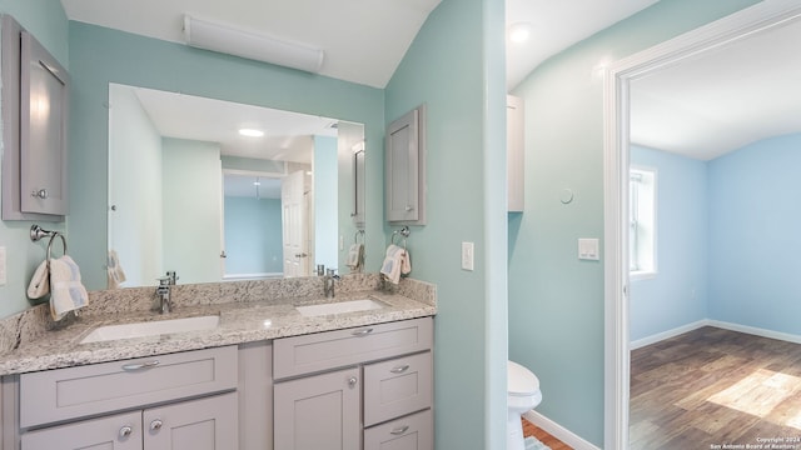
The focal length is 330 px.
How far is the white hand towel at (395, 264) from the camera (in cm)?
182.3
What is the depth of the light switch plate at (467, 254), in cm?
142.2
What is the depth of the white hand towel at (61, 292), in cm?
116.3
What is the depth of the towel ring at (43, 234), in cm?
118.1
